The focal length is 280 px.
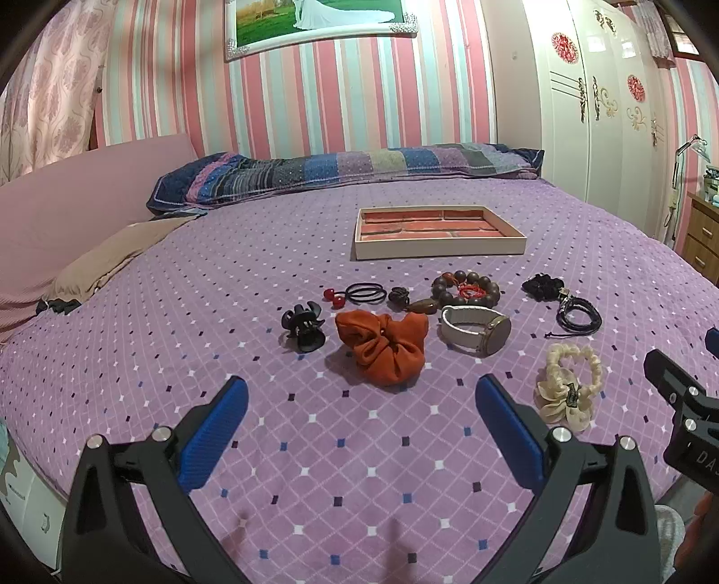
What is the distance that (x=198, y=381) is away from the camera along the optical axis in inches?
10.30

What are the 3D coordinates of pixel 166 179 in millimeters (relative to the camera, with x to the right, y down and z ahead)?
(-1138, -678, 1234)

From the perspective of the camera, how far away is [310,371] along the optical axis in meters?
0.27

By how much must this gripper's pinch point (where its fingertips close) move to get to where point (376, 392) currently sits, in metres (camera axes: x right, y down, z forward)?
(0.016, 0.054, 0.110)

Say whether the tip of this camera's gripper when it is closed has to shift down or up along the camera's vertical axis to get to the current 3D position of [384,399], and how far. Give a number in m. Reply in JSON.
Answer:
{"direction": "down", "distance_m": 0.058}

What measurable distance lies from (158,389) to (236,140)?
2004mm

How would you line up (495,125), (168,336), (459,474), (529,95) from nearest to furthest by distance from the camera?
(459,474) < (168,336) < (529,95) < (495,125)

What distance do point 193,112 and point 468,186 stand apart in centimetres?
202.8

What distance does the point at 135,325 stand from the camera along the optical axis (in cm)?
36.1

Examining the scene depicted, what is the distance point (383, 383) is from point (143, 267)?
0.80 meters

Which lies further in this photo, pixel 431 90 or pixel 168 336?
pixel 431 90

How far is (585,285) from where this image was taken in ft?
1.12

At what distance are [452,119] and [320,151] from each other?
97.1cm

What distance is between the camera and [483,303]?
1.065 ft

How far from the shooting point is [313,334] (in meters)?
0.30

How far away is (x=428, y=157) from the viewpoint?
1.23 metres

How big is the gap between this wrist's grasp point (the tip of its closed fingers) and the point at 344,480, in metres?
0.12

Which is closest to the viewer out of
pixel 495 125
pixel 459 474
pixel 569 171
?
pixel 459 474

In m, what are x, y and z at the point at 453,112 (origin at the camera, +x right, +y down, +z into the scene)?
(0.662, -1.294, 1.573)

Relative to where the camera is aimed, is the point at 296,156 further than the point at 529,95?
Yes

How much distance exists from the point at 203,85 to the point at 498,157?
2.13 m

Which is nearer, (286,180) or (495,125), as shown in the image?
(286,180)

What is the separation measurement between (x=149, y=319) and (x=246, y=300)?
0.19 metres

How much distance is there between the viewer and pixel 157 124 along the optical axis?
127.5cm

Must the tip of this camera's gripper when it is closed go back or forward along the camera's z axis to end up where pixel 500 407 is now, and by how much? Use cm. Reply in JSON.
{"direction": "back", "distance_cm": 4.5}

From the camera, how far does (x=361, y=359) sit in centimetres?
24.3

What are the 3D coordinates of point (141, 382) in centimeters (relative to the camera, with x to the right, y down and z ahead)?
(-27.6, 11.0, 25.7)
